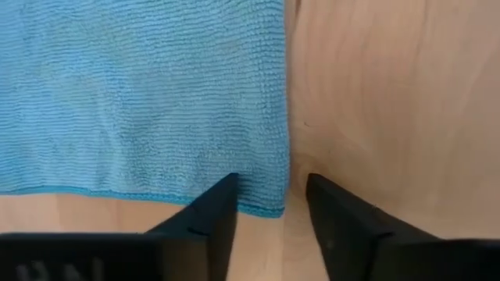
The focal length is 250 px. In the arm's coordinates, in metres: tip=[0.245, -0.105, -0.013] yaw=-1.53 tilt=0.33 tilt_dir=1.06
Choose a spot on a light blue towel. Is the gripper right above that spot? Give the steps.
Light blue towel: pixel (143, 102)
Where the gripper would land: (275, 187)
Gap right in the picture ≈ -0.059 m
Gap up in the picture ≈ 0.036 m
Picture right, in the arm's axes = (cos(yaw), sin(yaw)) = (cos(-1.53), sin(-1.53)) = (0.041, -0.999)
Picture up, in the arm's axes = (-sin(yaw), cos(yaw)) = (0.999, 0.041)
Move = gap right · picture right + gap up · picture up = -0.059 · (0.041, -0.999) + 0.036 · (0.999, 0.041) = (0.034, 0.060) m
Target = tip + move = (0.245, -0.105) + (0.034, 0.060) = (0.279, -0.045) m
Distance to move = √(0.034² + 0.060²) = 0.069 m
Lined up (within 0.02 m)? 0.069 ≥ 0.02, so no
